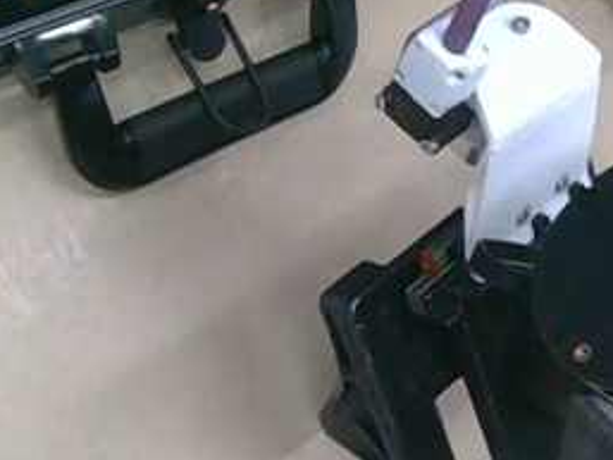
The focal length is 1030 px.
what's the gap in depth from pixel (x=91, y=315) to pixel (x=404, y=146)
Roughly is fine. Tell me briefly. That's about 8 cm.
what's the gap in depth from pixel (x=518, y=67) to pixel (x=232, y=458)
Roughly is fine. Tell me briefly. That's about 11 cm.
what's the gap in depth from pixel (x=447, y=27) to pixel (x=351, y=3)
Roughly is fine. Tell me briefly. That's about 13 cm.
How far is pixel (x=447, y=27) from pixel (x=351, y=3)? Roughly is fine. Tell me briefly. Straight line: 14 cm.
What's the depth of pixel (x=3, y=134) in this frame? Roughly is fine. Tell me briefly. It's about 38 cm away.
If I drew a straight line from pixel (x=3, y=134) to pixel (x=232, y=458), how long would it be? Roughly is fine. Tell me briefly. 15 cm or so.
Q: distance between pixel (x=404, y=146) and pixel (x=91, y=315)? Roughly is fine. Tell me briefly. My estimate is 16 cm.
